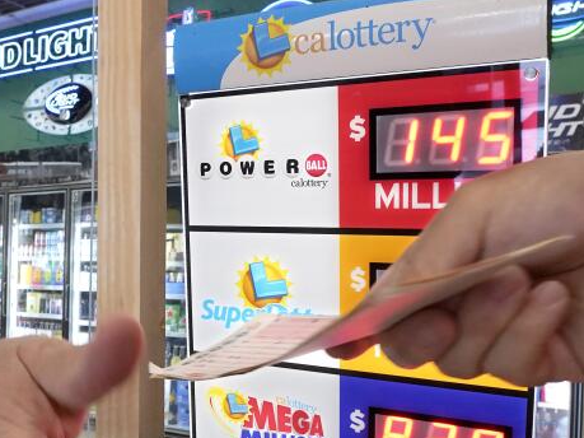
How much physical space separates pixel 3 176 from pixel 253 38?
22.9ft

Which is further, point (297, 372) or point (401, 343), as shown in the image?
point (297, 372)

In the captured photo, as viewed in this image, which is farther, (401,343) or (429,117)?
(429,117)

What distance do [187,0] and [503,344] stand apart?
110cm

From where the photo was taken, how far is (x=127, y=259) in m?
0.91

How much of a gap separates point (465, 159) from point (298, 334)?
19.7 inches

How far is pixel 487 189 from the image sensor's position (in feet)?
2.67

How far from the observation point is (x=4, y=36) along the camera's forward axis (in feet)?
25.0

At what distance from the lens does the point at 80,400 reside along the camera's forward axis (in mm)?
438

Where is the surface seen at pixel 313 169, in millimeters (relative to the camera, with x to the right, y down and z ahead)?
(26, -67, 1100)

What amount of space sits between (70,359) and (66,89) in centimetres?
732

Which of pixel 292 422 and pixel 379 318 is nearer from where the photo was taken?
pixel 379 318

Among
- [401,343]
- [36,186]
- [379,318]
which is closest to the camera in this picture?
[379,318]

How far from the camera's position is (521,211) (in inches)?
32.2

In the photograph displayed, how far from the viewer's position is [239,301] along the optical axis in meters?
1.13

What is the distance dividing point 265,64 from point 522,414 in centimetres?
63

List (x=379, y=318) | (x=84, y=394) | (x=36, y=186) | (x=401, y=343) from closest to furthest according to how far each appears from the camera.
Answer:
(x=84, y=394) → (x=379, y=318) → (x=401, y=343) → (x=36, y=186)

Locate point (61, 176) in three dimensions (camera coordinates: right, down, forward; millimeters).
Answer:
(-2280, -419, 7206)

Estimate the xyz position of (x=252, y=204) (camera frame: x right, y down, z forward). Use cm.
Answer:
(-6, -2, 113)

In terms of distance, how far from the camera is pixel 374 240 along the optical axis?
107 centimetres

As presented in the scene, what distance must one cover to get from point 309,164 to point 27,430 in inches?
29.1

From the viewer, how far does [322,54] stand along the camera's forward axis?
3.85ft

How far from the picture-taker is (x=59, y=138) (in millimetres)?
7444
